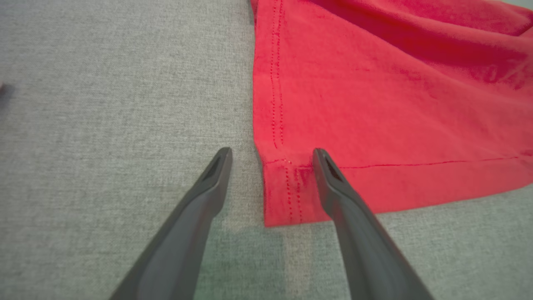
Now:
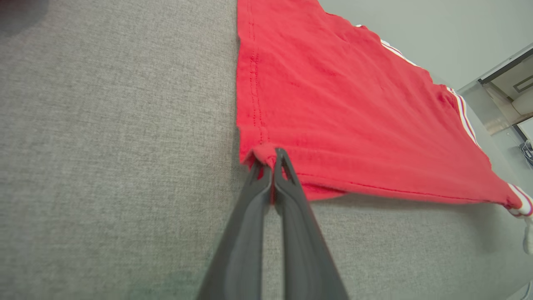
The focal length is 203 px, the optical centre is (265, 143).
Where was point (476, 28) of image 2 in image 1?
out of view
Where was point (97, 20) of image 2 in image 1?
[47, 142]
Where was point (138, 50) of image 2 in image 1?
[99, 180]
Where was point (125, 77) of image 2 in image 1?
[84, 236]
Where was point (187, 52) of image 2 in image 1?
[169, 158]
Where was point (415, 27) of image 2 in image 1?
out of view
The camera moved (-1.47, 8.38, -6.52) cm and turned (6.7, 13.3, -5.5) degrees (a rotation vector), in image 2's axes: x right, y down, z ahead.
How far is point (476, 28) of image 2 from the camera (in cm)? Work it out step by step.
In image 1: out of view, so can't triangulate
Estimated depth ~ 71.5 cm
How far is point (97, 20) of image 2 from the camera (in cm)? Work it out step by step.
In image 1: (47, 142)
Lens distortion: too large to triangulate
Estimated depth ~ 13.7 cm
